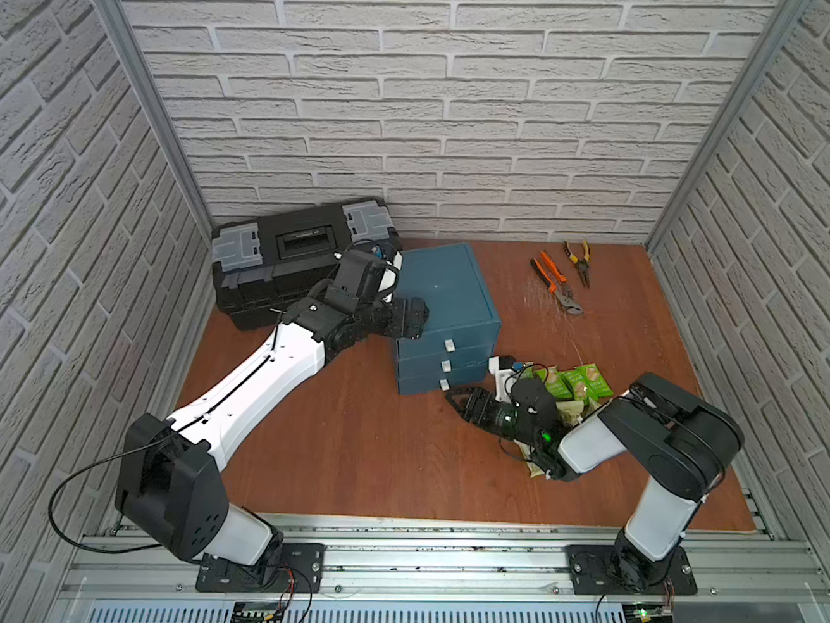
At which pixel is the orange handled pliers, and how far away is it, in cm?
(556, 282), 114.9 cm
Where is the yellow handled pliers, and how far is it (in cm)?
(583, 270), 117.0 cm
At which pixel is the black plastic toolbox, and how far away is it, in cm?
(261, 269), 94.2 cm
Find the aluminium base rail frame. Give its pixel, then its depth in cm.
(403, 589), 74.4 cm
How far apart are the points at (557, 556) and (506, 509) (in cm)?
10.8
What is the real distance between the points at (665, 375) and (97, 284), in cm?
113.4
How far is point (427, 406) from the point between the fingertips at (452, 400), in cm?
5.6
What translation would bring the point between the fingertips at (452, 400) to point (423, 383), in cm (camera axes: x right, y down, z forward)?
-5.8, -3.3, 0.1
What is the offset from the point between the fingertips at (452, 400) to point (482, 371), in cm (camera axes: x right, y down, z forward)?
5.6, -6.3, -2.4
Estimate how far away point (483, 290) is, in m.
0.85
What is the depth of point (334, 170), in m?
1.10
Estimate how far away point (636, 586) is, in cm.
68.1
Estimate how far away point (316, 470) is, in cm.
86.4
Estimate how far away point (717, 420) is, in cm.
50.9
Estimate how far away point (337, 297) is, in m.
0.63
